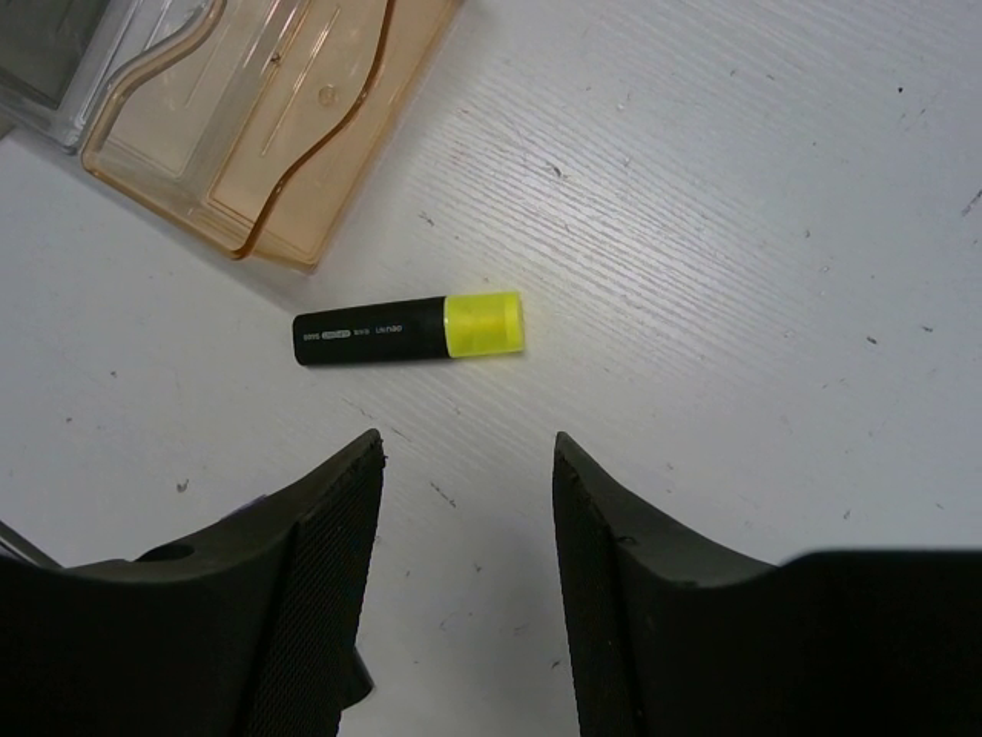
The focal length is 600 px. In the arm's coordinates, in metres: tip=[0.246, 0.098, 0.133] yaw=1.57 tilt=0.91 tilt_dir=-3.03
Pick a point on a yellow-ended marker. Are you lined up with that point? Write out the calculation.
Yellow-ended marker: at (468, 326)
Spot straight below the gripper: (517, 417)
Gap right in the picture ≈ -0.019 m
Gap up in the picture ≈ 0.040 m
Picture right, in the arm's axes = (cos(yaw), sin(yaw)) = (cos(1.57), sin(1.57)) = (0.001, 1.000)
Picture up, in the arm's axes = (-sin(yaw), cos(yaw)) = (-1.000, 0.001)
Move = gap right × picture right + gap up × picture up = -0.019 × (0.001, 1.000) + 0.040 × (-1.000, 0.001) = (-0.040, -0.019) m
New position = tip + move = (0.246, 0.098) + (-0.040, -0.019) = (0.206, 0.079) m
Length of the move = √((-0.040)² + (-0.019)²) = 0.044 m
Lined up (within 0.02 m)? 0.044 ≥ 0.02, so no
